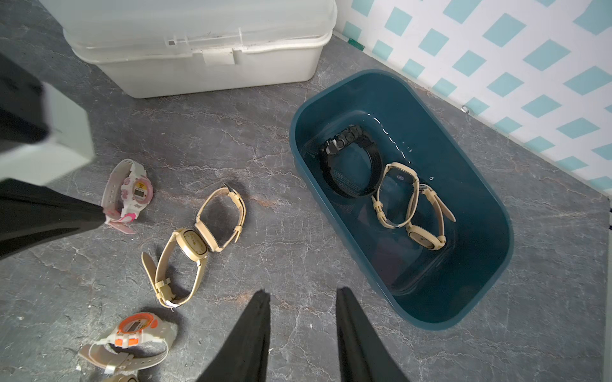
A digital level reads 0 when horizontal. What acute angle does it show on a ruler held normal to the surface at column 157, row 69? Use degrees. 6
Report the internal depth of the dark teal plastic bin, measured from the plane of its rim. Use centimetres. 6.5
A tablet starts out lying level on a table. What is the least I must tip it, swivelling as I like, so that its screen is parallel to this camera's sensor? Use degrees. 17
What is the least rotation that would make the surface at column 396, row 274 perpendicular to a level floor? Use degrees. 89
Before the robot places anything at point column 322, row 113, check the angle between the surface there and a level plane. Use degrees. 84
